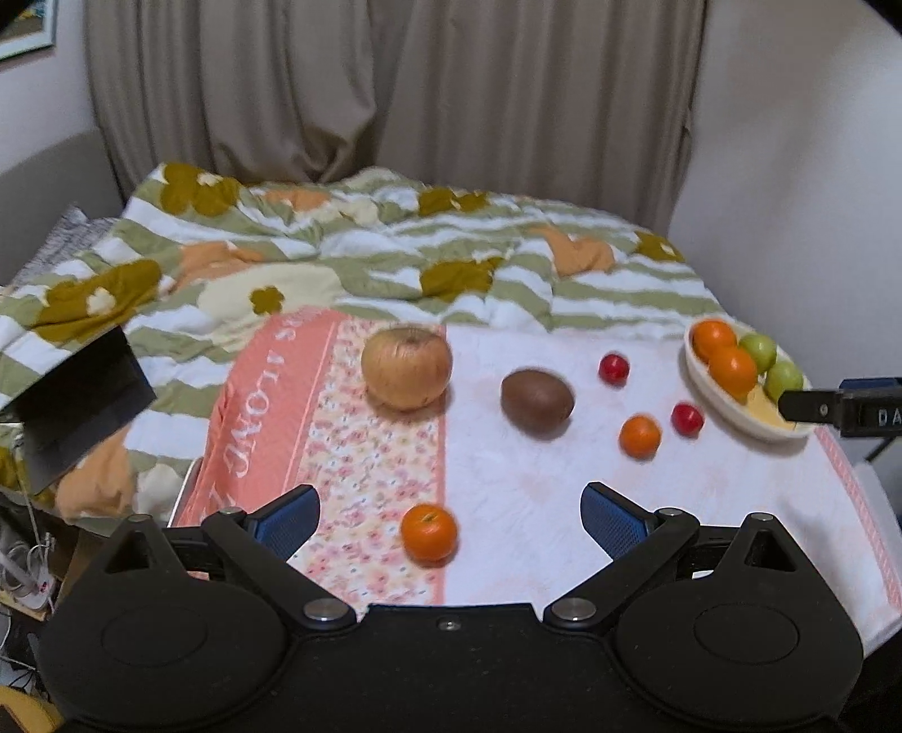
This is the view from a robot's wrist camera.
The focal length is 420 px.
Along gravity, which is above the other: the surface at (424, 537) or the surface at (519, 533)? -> The surface at (424, 537) is higher.
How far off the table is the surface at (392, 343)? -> Its height is 0.059 m.
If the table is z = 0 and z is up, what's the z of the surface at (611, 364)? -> Its height is 0.019 m.
